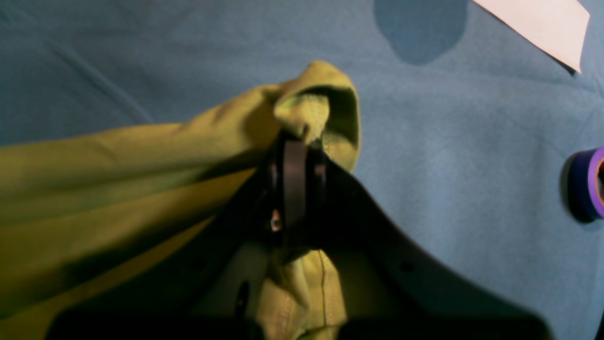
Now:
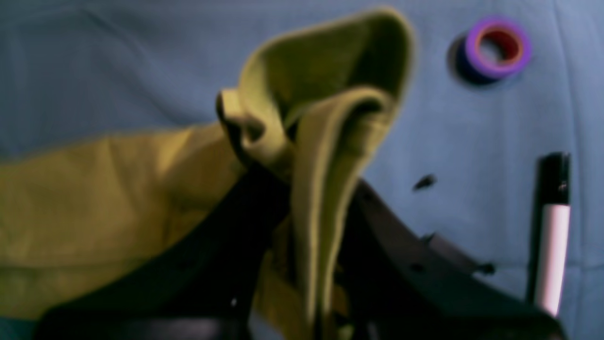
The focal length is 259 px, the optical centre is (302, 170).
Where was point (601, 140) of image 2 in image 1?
out of view
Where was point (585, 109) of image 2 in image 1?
out of view
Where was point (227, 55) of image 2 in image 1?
hidden
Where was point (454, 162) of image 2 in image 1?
[552, 317]
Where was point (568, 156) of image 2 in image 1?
out of view
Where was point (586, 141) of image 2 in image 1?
out of view
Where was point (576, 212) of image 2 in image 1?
out of view
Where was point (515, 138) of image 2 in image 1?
out of view
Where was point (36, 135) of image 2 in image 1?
out of view
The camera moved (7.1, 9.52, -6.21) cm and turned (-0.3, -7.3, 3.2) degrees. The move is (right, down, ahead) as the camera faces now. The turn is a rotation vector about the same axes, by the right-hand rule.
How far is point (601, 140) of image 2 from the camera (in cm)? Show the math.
Match in image 1: out of view, so can't triangulate
Estimated depth ≈ 20.5 cm
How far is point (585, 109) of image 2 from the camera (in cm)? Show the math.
Match in image 1: out of view, so can't triangulate
Estimated depth ≈ 20.7 cm
